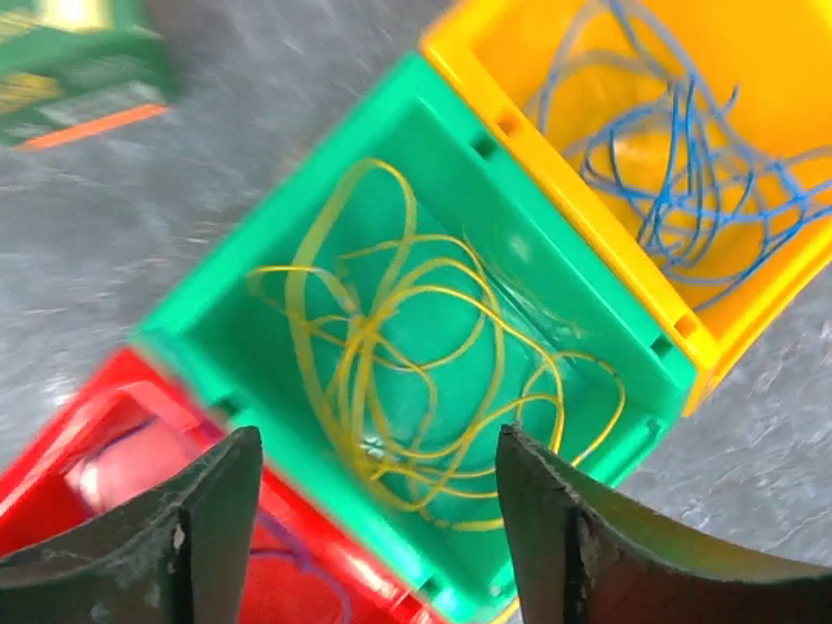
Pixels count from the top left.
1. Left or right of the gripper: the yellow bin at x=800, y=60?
right
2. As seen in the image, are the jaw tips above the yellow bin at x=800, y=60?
no
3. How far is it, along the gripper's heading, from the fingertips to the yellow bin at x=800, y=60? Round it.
13cm
